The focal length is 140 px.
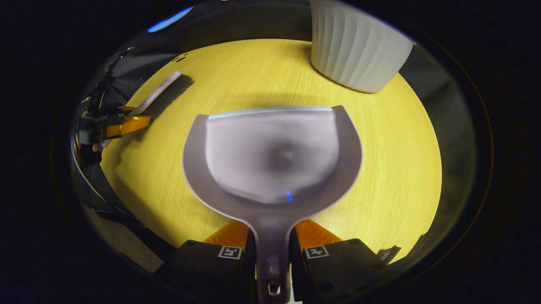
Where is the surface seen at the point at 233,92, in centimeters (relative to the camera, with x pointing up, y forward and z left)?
(12.6, 20.9, 6.6)

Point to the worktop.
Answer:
[393,169]

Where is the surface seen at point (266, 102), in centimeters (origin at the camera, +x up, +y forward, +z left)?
(9.3, 19.4, 0.7)

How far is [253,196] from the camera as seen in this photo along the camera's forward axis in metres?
0.15

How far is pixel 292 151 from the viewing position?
6.54 inches

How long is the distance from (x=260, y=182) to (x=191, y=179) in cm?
8.0

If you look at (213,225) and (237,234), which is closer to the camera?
(237,234)

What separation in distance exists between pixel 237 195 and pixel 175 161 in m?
0.12

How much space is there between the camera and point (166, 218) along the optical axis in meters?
0.14

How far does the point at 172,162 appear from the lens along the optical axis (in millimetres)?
170

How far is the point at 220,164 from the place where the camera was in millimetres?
167

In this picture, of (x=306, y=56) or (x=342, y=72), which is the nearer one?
(x=342, y=72)

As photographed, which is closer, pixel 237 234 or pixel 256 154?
pixel 237 234

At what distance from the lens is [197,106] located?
205 millimetres

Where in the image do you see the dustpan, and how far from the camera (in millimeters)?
[270,156], 166 millimeters

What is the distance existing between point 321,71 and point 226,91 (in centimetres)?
18.8

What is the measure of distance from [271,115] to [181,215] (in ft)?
0.67

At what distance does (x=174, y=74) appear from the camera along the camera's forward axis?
0.17 metres

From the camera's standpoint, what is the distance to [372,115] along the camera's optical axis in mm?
176
